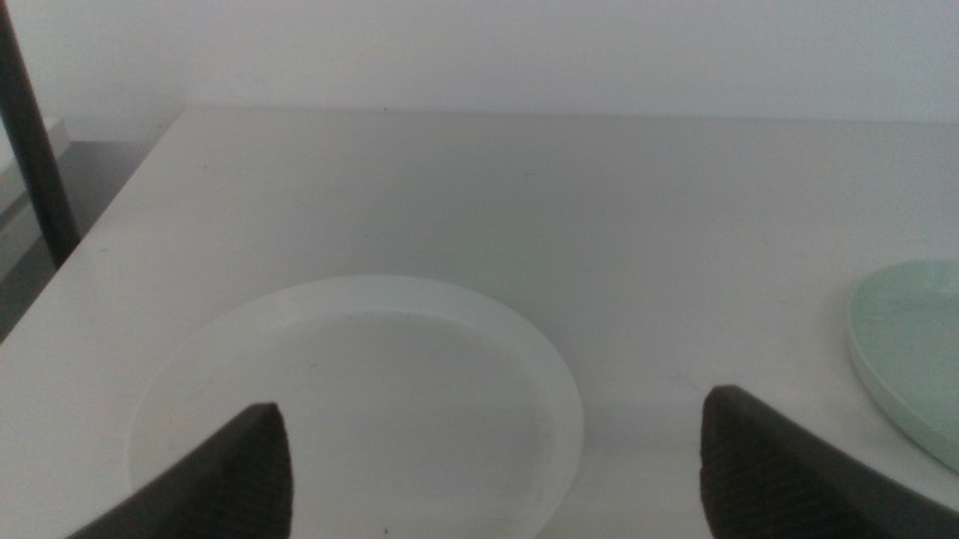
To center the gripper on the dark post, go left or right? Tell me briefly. Looks like left.
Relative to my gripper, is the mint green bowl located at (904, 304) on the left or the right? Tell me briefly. Right, as far as I can tell.
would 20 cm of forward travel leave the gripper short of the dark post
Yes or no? yes
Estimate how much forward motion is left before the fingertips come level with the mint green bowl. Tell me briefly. 27.6 cm along the approach axis.
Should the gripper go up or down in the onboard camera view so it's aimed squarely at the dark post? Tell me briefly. Should be up.
